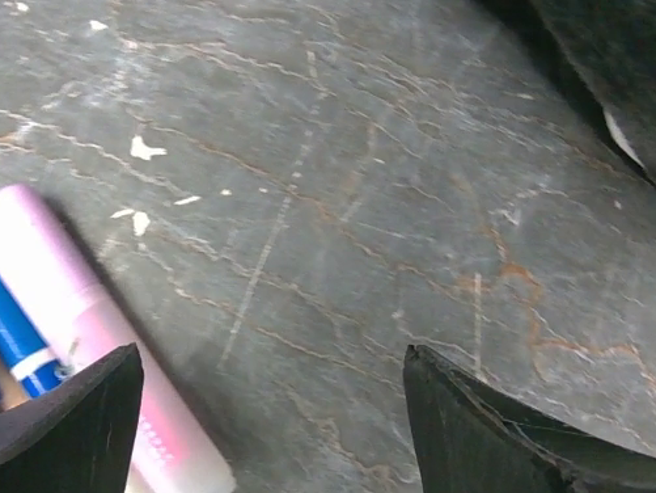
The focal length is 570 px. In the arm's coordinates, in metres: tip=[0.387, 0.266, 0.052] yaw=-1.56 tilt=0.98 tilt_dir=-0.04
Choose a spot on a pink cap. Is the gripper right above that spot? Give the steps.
Pink cap: pixel (37, 258)
Going straight down, the gripper lands at: (265, 354)
Gap right in the picture ≈ -0.070 m
Gap up in the picture ≈ 0.029 m
Picture right, in the arm's axes = (cos(yaw), sin(yaw)) = (cos(-1.56), sin(-1.56)) = (0.011, -1.000)
Picture up, in the arm's axes = (-sin(yaw), cos(yaw)) = (1.000, 0.011)
Move = gap right × picture right + gap up × picture up = -0.070 × (0.011, -1.000) + 0.029 × (1.000, 0.011) = (0.028, 0.070) m
New position = tip + move = (0.387, 0.266) + (0.028, 0.070) = (0.415, 0.336) m
Distance to move = √(0.028² + 0.070²) = 0.075 m
Lined up (within 0.02 m)? 0.075 ≥ 0.02, so no
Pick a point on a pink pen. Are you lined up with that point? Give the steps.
Pink pen: pixel (13, 226)
Going straight down, the gripper lands at: (265, 354)
Gap right in the picture ≈ -0.078 m
Gap up in the picture ≈ 0.039 m
Picture right, in the arm's axes = (cos(yaw), sin(yaw)) = (cos(-1.56), sin(-1.56)) = (0.011, -1.000)
Picture up, in the arm's axes = (-sin(yaw), cos(yaw)) = (1.000, 0.011)
Move = gap right × picture right + gap up × picture up = -0.078 × (0.011, -1.000) + 0.039 × (1.000, 0.011) = (0.038, 0.078) m
New position = tip + move = (0.387, 0.266) + (0.038, 0.078) = (0.425, 0.344) m
Distance to move = √(0.038² + 0.078²) = 0.087 m
Lined up (within 0.02 m)? 0.087 ≥ 0.02, so no
